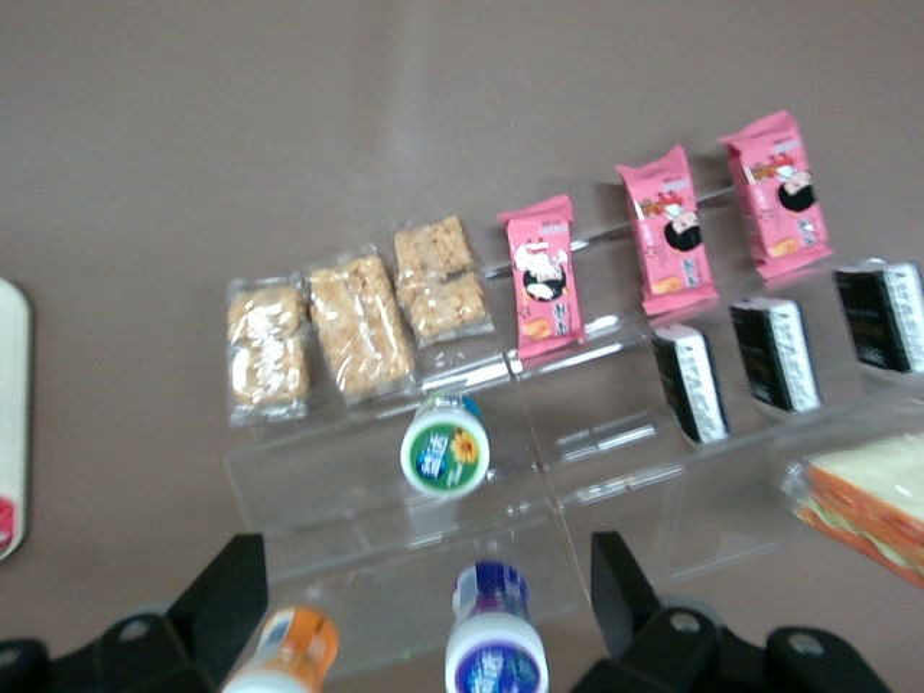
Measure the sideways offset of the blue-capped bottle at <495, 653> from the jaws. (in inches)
My estimate is 0.9 in right.
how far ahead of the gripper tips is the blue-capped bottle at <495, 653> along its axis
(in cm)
That'd be 11.9 cm.
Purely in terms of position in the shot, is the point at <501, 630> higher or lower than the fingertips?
The point at <501, 630> is lower in the shot.
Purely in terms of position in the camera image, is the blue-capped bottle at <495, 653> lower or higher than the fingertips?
The blue-capped bottle at <495, 653> is lower in the camera image.
